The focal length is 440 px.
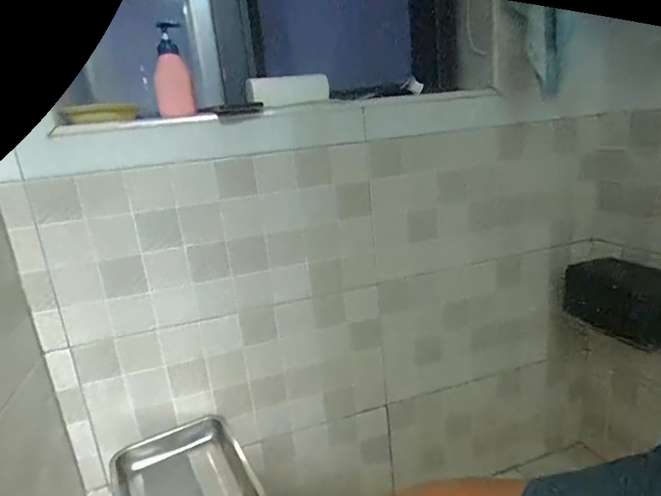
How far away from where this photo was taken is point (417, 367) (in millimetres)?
1059

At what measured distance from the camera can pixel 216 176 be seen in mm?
791

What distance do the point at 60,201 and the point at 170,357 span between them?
0.349 m

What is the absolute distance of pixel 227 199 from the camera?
818mm

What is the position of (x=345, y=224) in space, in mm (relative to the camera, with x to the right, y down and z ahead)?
(34, -54, 1016)

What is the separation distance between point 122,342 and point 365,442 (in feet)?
1.942

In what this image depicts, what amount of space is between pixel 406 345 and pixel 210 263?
0.502m

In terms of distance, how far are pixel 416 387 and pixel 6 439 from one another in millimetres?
815

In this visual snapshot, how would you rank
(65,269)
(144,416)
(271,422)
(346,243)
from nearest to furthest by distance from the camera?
(65,269)
(144,416)
(271,422)
(346,243)

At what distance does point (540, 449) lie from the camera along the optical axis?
3.367 ft

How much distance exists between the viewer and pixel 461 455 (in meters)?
1.025

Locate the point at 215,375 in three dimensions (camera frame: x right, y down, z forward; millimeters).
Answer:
(-236, 261, 893)

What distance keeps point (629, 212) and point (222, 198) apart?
2.709 feet

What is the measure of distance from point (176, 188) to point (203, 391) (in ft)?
1.361

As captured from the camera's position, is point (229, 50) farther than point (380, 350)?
No

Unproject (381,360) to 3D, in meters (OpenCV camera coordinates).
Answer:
(0.123, 0.274, 1.061)

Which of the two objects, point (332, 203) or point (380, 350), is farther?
point (380, 350)

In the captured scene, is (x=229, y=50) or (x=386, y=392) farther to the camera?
(x=386, y=392)

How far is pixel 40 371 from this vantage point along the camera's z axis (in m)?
0.789

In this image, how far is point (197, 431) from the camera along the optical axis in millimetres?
865

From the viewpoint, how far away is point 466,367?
1.063 meters

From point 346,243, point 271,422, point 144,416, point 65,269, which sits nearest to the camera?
point 65,269

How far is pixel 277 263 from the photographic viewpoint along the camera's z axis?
0.899 metres
